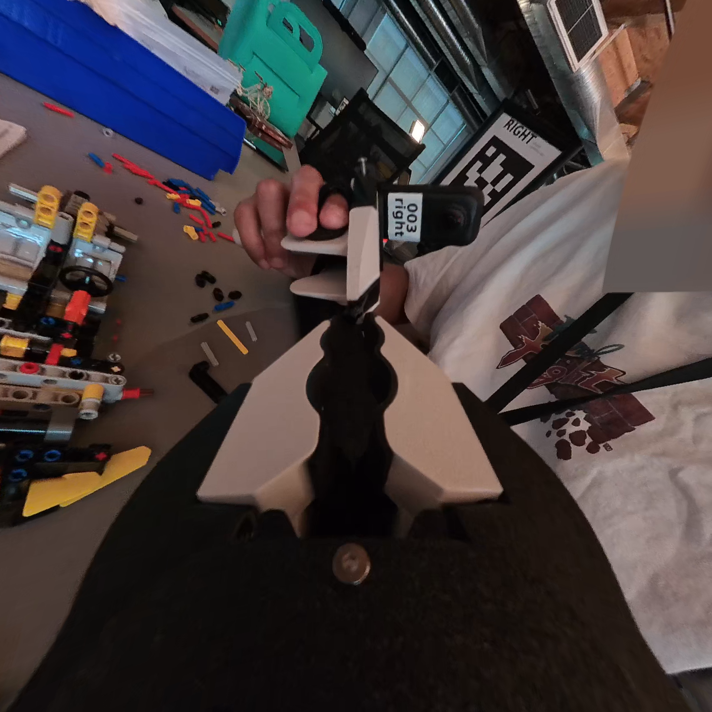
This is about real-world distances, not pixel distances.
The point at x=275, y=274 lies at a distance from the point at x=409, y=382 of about 34.8 centimetres.
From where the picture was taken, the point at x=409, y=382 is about 9.6 centimetres away.
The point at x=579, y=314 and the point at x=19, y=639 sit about 39.3 centimetres from each other.
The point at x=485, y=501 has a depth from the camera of 6.4 centimetres.
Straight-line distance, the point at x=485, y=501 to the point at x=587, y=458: 22.8 centimetres.
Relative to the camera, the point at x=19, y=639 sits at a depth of 10.6 centimetres.
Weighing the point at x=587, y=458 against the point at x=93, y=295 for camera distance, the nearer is the point at x=93, y=295.
